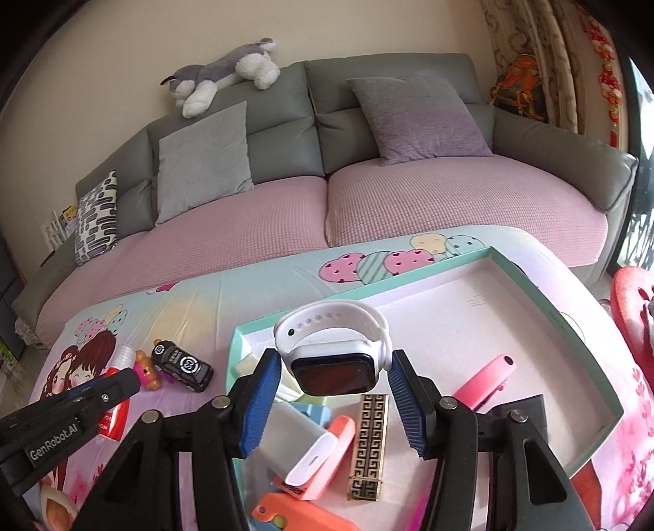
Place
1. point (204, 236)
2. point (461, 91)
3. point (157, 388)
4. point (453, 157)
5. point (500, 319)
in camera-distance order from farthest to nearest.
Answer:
point (461, 91) → point (453, 157) → point (204, 236) → point (157, 388) → point (500, 319)

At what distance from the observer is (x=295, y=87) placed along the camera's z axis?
763 mm

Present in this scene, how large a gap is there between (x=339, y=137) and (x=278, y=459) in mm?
920

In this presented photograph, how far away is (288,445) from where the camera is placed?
0.411ft

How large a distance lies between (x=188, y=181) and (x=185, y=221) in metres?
0.183

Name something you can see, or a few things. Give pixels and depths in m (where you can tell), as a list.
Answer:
- grey sofa (436,66)
- white-and-salmon case (323,458): 0.129 m
- pink band (487,380)
- shallow tray (548,311)
- white smartwatch (335,351): 0.102 m
- plush dog (225,78)

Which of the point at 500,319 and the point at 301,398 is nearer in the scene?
the point at 301,398

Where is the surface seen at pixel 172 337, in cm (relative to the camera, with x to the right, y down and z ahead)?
(-21.5, 6.6, 28.7)

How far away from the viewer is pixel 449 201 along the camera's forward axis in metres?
0.424

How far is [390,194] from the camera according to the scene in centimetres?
48.0

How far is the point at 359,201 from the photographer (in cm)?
50.0

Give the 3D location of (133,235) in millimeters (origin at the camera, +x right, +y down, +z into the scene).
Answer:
(-921, -250, 885)

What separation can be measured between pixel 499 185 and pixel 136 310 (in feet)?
2.617

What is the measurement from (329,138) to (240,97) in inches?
16.30

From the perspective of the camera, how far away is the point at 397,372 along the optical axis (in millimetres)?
100

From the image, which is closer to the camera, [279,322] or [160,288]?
[279,322]

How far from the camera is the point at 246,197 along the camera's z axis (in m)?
0.686

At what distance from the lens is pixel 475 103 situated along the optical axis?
2.398 feet
